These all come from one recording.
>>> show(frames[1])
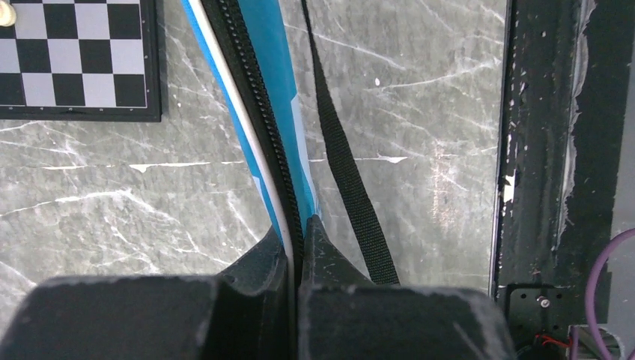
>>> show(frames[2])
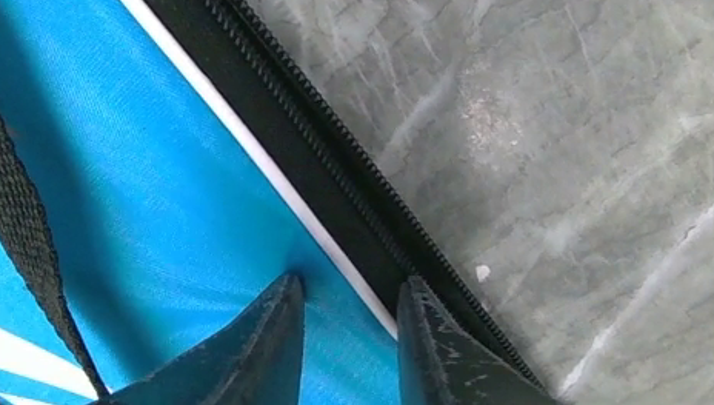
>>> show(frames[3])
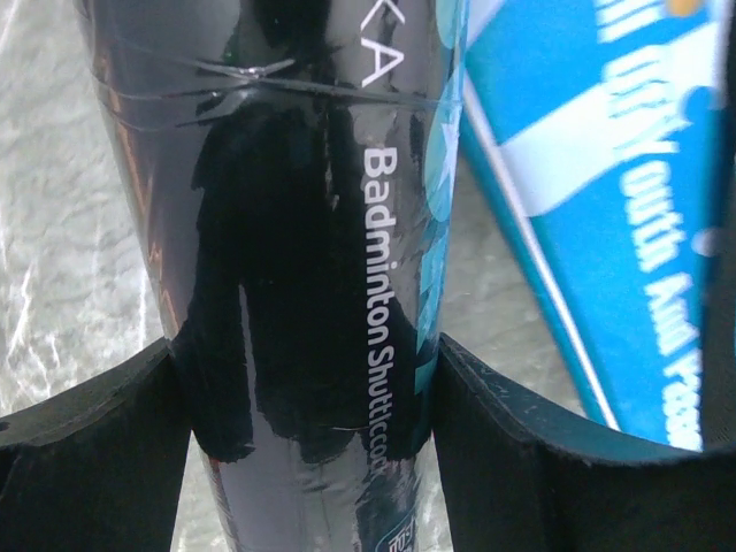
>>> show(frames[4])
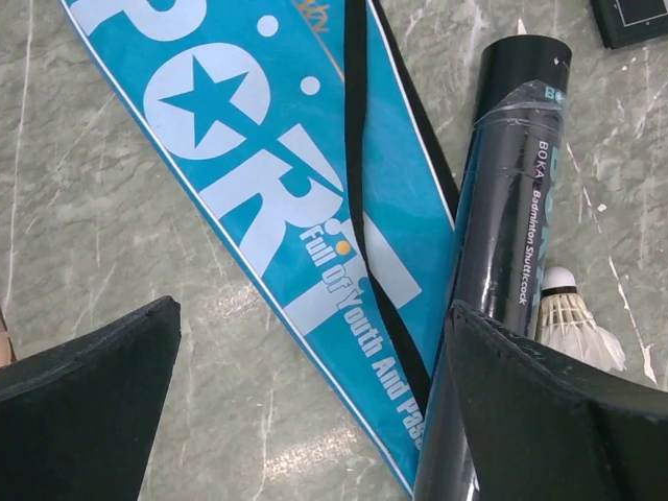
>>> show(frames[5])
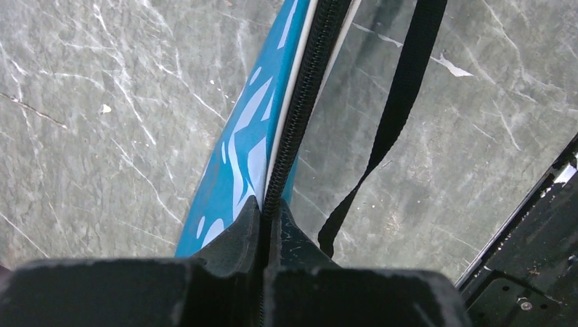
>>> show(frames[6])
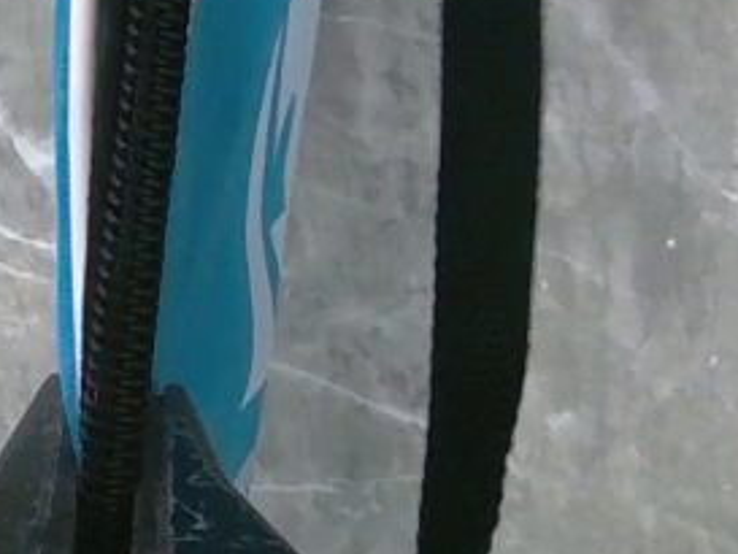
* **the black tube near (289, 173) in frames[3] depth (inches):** 3.0
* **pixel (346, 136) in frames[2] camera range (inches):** 5.4
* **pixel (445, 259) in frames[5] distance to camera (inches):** 13.0
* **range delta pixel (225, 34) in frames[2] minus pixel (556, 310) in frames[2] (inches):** -1.5
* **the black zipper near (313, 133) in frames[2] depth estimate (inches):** 5.3
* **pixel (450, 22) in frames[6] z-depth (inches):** 12.6
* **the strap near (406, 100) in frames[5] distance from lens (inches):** 11.4
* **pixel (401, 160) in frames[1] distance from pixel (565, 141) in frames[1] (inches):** 7.0
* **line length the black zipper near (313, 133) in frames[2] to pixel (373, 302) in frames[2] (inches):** 1.6
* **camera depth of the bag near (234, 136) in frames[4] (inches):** 14.7
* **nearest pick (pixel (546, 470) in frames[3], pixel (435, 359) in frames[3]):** pixel (546, 470) in frames[3]
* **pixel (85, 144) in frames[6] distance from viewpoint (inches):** 4.1
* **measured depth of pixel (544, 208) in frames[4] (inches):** 12.3
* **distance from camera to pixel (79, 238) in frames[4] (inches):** 15.1
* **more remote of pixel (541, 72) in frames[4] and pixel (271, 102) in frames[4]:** pixel (271, 102) in frames[4]
